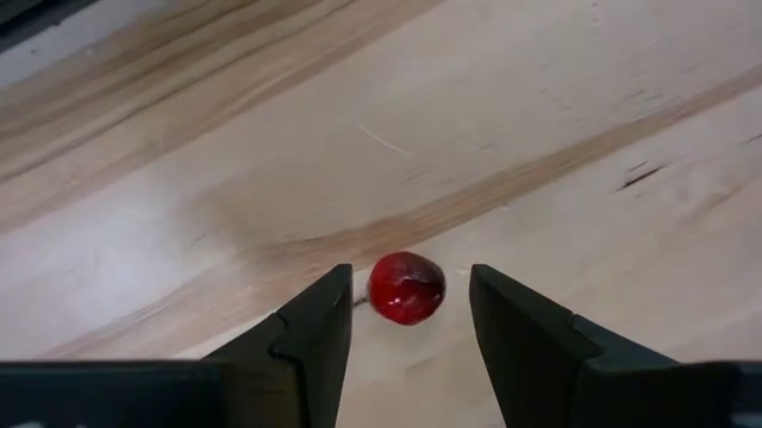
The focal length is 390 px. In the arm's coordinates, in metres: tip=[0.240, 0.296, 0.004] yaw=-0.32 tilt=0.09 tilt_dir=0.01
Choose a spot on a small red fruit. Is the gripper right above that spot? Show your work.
Small red fruit: pixel (406, 285)
Going straight down, the gripper lands at: (418, 282)
Offset right in the image ≈ -0.003 m
Offset up in the image ≈ -0.001 m
Image right, in the arm's axes = (cos(yaw), sin(yaw)) = (cos(-0.32), sin(-0.32)) = (0.949, -0.315)
Image up, in the arm's axes = (-sin(yaw), cos(yaw)) = (0.315, 0.949)
Move = offset right × image right + offset up × image up = -0.003 × (0.949, -0.315) + (-0.001) × (0.315, 0.949) = (-0.003, 0.000) m
Goal = tip + move = (0.240, 0.296) + (-0.003, 0.000) = (0.237, 0.296) m
Distance to move = √((-0.003)² + 0.000²) = 0.003 m
Lined up (within 0.02 m)? 0.003 < 0.02, so yes
